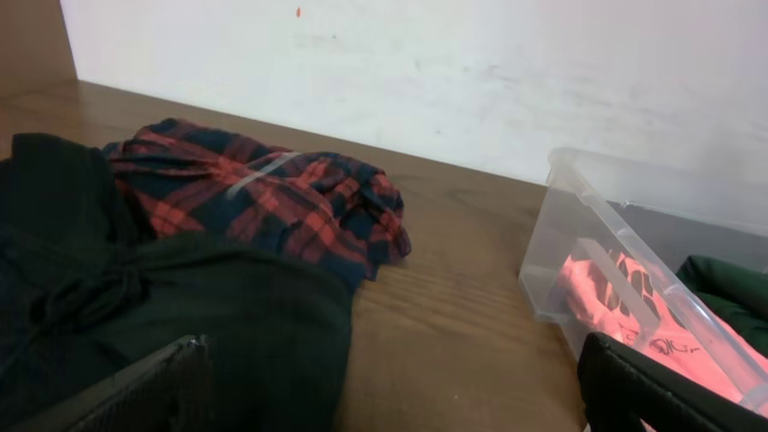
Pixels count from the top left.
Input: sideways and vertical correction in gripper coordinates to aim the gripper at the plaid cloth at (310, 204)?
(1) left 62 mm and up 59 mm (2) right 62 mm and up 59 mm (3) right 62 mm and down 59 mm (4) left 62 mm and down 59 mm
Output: 4
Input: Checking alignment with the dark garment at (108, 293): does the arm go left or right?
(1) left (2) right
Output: 1
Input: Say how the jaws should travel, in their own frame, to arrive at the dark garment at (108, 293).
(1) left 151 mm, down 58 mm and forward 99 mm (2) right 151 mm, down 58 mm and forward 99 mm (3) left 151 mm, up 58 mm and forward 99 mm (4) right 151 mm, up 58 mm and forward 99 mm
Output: 1
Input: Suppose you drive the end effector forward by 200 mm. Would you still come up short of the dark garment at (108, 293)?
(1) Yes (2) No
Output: 2
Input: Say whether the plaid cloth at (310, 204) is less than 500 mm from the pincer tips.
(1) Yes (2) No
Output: 1
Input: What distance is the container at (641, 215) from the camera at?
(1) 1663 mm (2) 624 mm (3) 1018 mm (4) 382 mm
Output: 4
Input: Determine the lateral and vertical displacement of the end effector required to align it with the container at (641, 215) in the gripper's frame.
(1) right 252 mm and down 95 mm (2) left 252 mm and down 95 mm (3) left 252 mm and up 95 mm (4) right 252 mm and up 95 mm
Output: 1
